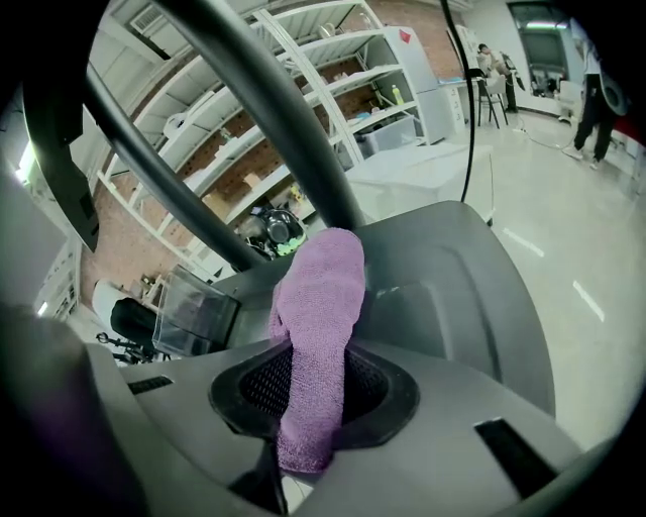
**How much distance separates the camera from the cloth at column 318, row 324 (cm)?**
7.0 centimeters

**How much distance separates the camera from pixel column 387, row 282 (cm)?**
11.8 centimeters

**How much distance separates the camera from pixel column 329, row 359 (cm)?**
6.0 centimeters

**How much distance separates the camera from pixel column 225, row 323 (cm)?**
18.1 centimeters

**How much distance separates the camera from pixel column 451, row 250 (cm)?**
10.1 centimeters

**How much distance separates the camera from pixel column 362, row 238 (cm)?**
16.1 centimeters

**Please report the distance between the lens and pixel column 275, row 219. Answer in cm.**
121.4 centimeters

